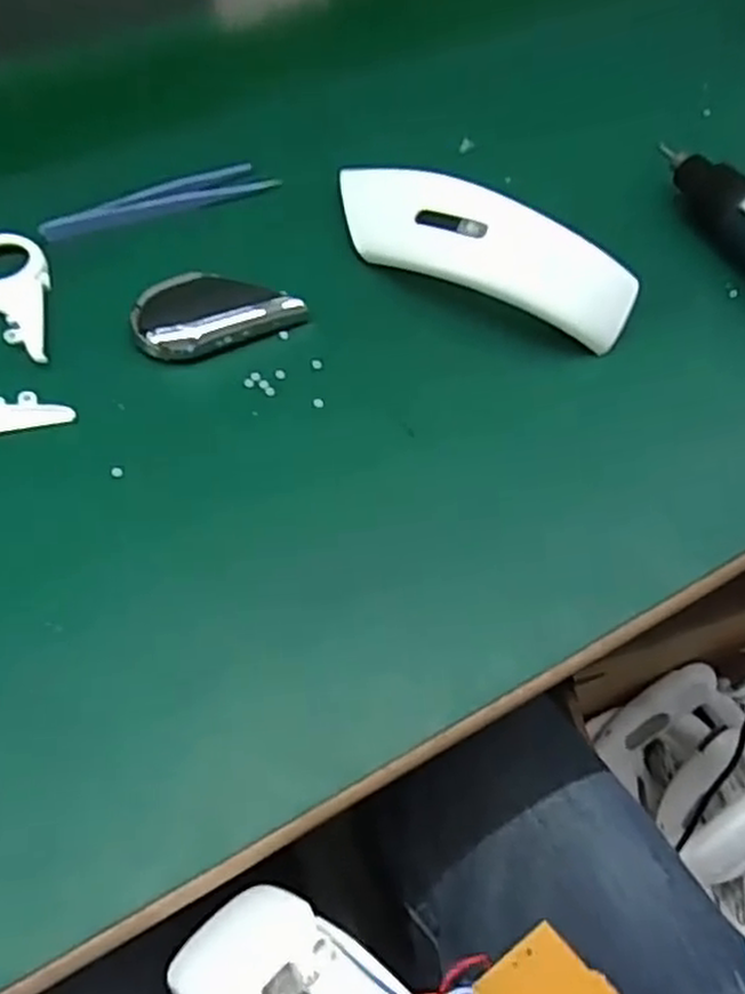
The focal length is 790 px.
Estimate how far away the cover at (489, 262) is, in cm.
38.6
